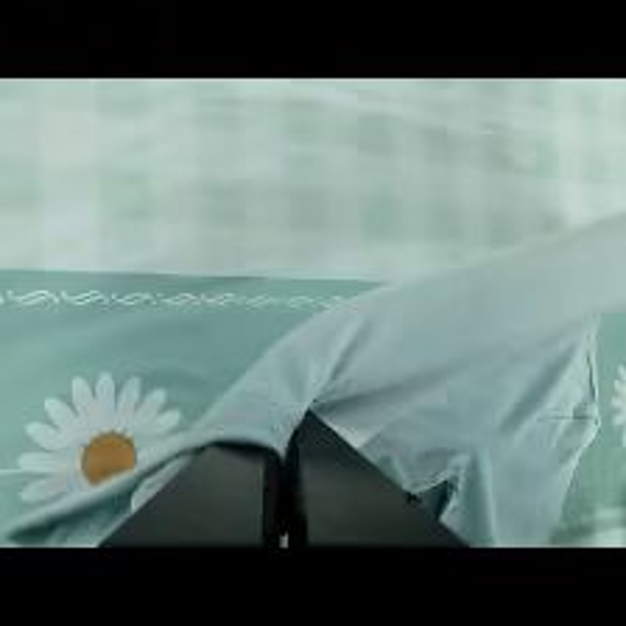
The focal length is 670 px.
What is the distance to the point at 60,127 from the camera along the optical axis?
1.596ft

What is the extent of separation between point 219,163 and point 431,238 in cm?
22.3

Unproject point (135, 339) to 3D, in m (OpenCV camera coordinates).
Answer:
(-0.114, 0.011, 0.490)

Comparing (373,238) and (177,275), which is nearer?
(177,275)

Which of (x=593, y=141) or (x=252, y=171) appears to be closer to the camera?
(x=252, y=171)

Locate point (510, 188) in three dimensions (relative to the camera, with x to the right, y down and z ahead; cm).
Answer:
(23.0, -14.2, 70.5)

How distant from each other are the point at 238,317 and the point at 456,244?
0.822ft

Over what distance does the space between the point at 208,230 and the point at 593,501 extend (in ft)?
1.679

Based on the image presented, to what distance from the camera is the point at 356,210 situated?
60.5cm

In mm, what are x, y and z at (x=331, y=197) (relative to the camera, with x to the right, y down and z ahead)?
(35, -112, 594)

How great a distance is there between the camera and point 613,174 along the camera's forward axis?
79.2 cm

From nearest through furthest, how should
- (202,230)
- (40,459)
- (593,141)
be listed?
(40,459)
(202,230)
(593,141)

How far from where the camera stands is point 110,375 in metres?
0.478

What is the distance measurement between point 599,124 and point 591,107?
2.2cm

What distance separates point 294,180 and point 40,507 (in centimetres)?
32.6

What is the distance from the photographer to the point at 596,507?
72.6 centimetres

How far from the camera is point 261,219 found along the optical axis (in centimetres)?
55.6

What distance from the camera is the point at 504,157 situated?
70.6 cm

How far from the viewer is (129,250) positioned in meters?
0.498

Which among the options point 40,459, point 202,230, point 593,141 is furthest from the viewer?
point 593,141

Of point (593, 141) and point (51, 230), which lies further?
point (593, 141)

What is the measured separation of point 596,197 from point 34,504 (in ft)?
2.202

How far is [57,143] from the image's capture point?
48.3 centimetres
